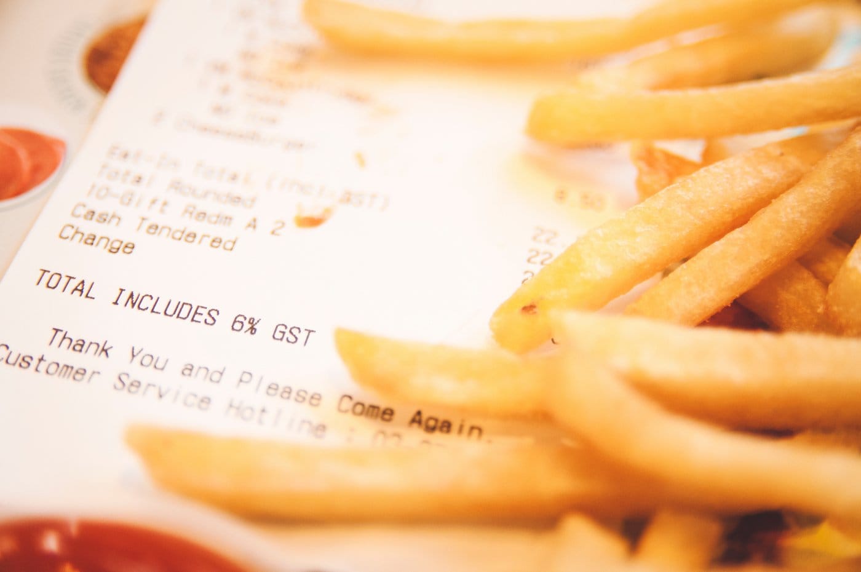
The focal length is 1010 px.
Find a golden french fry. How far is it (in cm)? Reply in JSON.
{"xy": [385, 478], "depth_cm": 10.0}
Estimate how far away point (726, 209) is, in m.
0.116
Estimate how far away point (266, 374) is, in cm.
11.9
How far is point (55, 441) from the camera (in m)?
0.112
